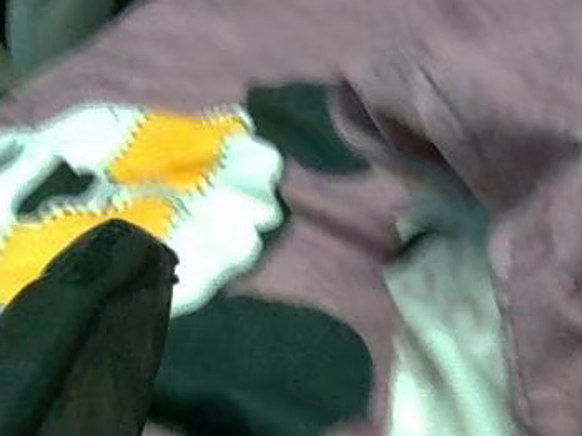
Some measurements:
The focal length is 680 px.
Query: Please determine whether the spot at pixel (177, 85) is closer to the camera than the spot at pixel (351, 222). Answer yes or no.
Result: no
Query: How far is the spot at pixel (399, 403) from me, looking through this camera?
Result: 149 millimetres
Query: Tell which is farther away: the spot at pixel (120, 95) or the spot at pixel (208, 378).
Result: the spot at pixel (120, 95)
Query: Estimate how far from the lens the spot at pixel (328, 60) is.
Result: 398 millimetres
